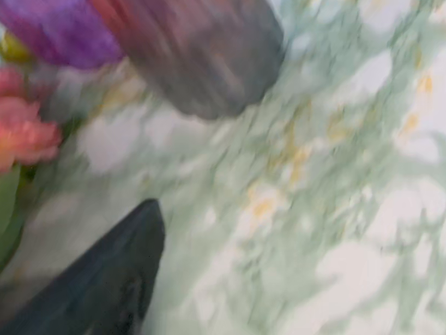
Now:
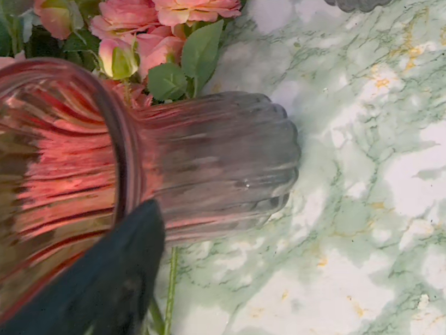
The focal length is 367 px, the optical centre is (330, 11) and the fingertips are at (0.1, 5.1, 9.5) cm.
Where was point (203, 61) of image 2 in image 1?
out of view
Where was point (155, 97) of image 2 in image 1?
out of view
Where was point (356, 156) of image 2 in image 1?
[233, 329]
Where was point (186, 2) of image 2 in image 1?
out of view
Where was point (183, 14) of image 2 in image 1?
out of view
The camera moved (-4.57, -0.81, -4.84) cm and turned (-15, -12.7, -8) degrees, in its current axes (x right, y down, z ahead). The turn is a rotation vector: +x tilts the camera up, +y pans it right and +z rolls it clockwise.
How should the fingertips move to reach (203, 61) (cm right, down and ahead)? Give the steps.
Match in image 1: out of view, so can't triangulate
Depth by eye ≈ 32.7 cm
Right of the camera ≈ -11.4 cm
Down from the camera ≈ 4.1 cm
Offset = (right, down, depth) - fingertips = (-11.4, 4.1, 32.7) - (0.1, 5.1, 9.5) = (-11.5, -1.0, 23.2) cm
Is that point where the fingertips would close? no
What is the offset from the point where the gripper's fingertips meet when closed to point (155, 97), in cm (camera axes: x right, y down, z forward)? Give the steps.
Match in image 1: out of view, so can't triangulate
Depth by eye ≈ 30.6 cm
Right of the camera ≈ -14.7 cm
Down from the camera ≈ 6.7 cm
Offset = (right, down, depth) - fingertips = (-14.7, 6.7, 30.6) - (0.1, 5.1, 9.5) = (-14.8, 1.6, 21.1) cm
Is that point where the fingertips would close? no
